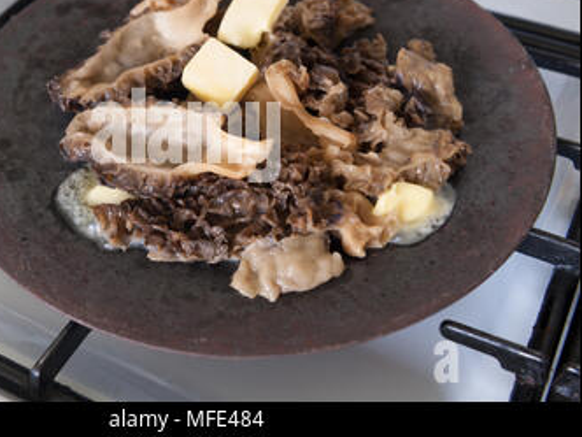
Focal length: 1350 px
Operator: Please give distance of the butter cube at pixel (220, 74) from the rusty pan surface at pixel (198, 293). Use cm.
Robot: 10 centimeters
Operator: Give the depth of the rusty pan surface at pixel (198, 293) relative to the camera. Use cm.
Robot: 52 centimeters
